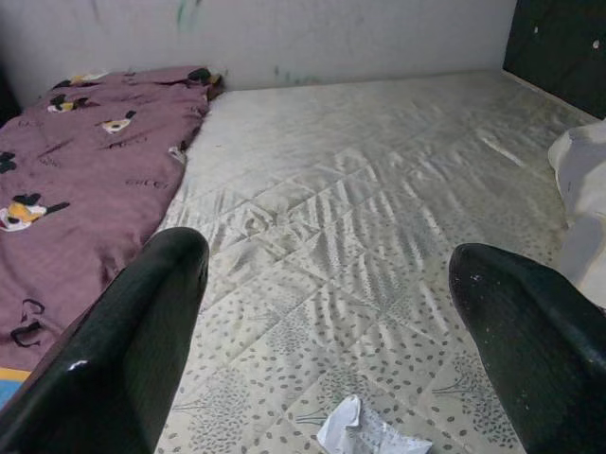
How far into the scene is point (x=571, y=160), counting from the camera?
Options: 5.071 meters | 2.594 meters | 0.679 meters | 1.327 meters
0.679 meters
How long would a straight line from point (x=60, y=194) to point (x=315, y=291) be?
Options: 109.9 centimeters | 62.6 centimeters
62.6 centimeters
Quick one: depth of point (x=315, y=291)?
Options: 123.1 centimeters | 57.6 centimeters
57.6 centimeters
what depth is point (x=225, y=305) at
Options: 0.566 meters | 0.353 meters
0.566 meters
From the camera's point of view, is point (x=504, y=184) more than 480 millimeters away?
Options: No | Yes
Yes
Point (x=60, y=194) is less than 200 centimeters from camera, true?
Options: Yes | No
Yes
